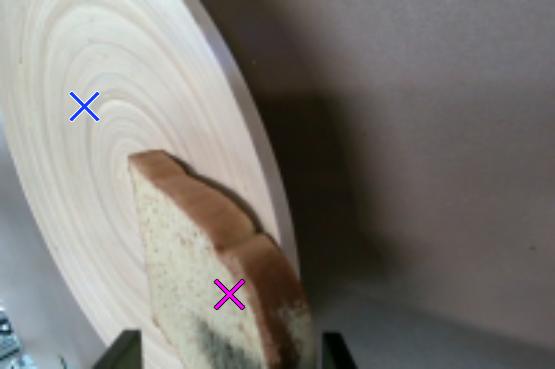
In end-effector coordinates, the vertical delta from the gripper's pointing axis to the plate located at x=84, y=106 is 11.9 centimeters up.
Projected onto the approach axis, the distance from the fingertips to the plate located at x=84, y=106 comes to 9.0 centimeters.
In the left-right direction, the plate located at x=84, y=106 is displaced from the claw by 10.2 centimeters to the left.
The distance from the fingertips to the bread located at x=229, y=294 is 5.3 centimeters.
